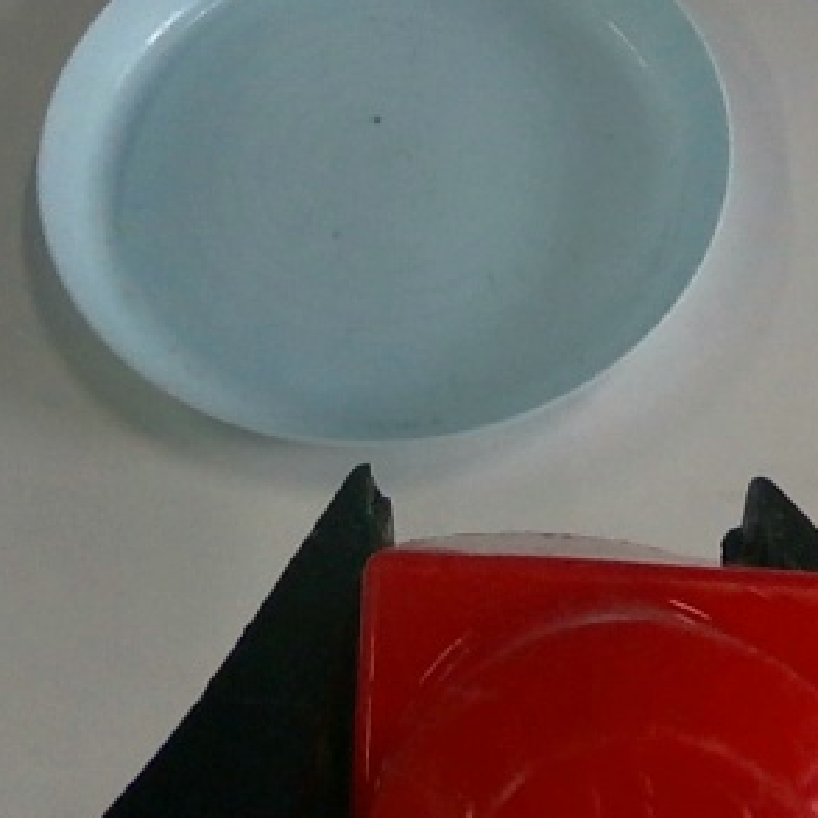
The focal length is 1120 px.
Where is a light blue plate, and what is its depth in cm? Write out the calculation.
Location: (383, 152)
Endpoints: (37, 166), (730, 166)
Size in pixels = 730 - 37 = 693 px
Actual size ≈ 18.3 cm
Distance = focal length * actual size / size in pixels = 1120 * 18.3 / 693 = 29.6 cm
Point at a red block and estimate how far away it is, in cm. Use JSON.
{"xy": [604, 752], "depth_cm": 6.2}
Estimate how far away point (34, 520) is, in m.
0.261
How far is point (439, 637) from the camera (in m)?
0.072
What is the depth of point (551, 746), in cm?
6.2
